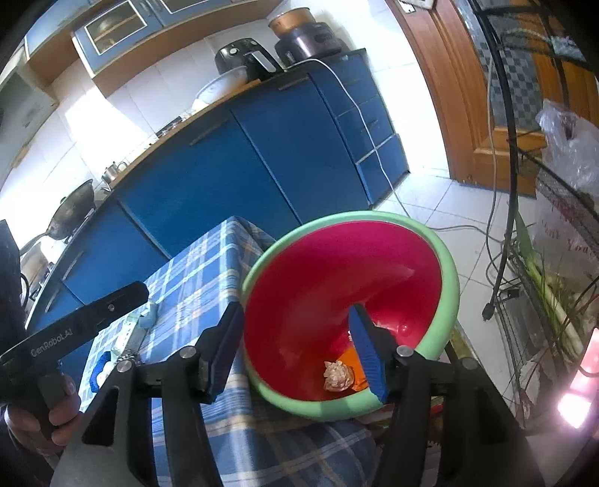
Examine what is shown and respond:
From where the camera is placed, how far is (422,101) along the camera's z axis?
819mm

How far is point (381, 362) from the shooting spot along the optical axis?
0.233ft

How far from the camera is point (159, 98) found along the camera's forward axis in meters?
0.843

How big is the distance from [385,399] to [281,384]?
7.36 inches

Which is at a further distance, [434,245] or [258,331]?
[258,331]

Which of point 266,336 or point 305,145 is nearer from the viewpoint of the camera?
point 266,336

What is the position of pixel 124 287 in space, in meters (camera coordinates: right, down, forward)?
(-0.126, 0.029, 0.131)

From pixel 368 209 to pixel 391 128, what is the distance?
480mm

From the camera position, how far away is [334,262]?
0.337m

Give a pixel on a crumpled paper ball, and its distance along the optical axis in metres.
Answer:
(337, 377), 0.317 metres

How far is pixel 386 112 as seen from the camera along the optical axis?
3.295 ft

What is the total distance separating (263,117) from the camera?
711mm

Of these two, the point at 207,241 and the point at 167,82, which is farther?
the point at 167,82

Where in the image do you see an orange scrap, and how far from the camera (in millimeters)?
(350, 361), 358 millimeters

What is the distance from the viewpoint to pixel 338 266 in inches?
13.47

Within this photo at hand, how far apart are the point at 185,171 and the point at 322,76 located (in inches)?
26.48

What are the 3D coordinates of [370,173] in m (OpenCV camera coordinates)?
(0.362, -0.367, 1.055)

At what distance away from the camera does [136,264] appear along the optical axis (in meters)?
0.627

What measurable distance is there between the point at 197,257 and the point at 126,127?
102.1 centimetres
